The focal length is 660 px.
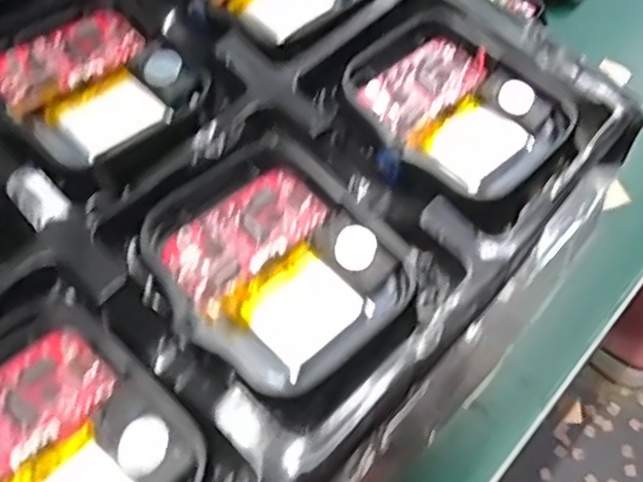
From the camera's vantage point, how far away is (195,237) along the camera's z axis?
0.119 metres

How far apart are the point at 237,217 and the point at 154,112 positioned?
31mm

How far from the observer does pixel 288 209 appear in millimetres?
125

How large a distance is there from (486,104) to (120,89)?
0.250 feet

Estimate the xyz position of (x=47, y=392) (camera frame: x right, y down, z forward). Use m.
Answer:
(-0.044, 0.024, 0.107)

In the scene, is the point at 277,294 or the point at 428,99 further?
the point at 428,99

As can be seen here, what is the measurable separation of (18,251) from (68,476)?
0.131 feet

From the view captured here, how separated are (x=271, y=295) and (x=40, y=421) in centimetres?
4.2

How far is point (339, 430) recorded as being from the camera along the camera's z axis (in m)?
0.101

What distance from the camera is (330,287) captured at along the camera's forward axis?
0.119 m

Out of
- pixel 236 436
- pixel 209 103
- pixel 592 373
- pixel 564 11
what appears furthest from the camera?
pixel 592 373

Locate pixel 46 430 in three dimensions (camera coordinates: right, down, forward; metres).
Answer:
(-0.043, 0.030, 0.104)

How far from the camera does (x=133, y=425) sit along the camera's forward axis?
0.102m

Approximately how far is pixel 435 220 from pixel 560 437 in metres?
0.927

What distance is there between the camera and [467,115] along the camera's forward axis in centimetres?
13.9

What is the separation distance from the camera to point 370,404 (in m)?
0.103

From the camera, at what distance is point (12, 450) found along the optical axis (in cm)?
10.1

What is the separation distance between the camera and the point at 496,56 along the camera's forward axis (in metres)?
0.141

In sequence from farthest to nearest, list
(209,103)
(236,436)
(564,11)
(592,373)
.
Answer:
(592,373)
(564,11)
(209,103)
(236,436)

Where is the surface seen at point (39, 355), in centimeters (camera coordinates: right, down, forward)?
(-4.6, 1.9, 10.9)

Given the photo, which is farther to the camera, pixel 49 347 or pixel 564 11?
pixel 564 11

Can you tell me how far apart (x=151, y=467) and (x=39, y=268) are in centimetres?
4.0

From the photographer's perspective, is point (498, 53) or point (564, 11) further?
point (564, 11)
